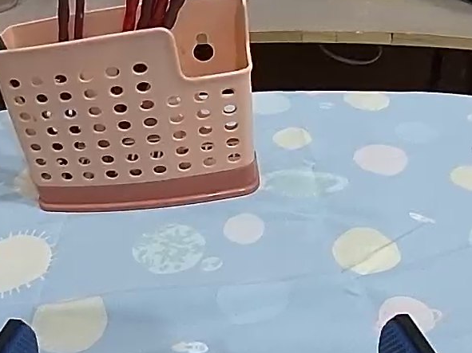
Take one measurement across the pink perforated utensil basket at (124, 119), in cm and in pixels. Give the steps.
Physical size ≈ 16.1 cm
Edges: (115, 7), (140, 208)
Apparent size = √((140 - 115)² + (208 - 7)²) = 203 px
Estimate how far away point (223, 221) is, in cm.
37.2
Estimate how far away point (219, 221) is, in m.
0.372
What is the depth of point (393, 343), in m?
0.106
